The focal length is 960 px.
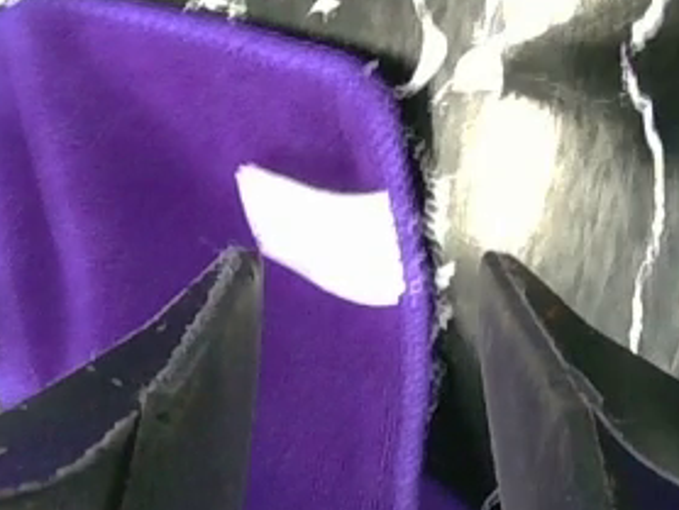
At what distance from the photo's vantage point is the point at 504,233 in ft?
0.61

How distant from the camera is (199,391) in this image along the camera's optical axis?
10.1 centimetres

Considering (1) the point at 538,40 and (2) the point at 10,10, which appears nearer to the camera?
(1) the point at 538,40

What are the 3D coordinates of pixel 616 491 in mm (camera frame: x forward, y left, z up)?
(68, -19, -16)

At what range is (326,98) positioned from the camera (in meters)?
0.19

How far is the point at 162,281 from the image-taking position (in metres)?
0.23

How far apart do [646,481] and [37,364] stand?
0.21 m

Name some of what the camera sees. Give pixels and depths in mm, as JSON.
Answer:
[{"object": "white label", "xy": [323, 235], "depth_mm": 201}]

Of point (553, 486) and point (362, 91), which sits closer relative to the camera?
point (553, 486)

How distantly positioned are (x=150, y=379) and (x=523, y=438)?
4.1 cm

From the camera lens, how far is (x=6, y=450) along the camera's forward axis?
7.8 centimetres

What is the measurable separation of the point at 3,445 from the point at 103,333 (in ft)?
0.53

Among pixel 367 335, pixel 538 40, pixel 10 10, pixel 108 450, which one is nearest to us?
pixel 108 450

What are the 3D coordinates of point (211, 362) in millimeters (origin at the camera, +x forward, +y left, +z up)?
(108, 14, -12)

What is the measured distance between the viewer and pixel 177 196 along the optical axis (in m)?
0.22

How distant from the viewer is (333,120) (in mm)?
189

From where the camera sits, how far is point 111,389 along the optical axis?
0.09 metres
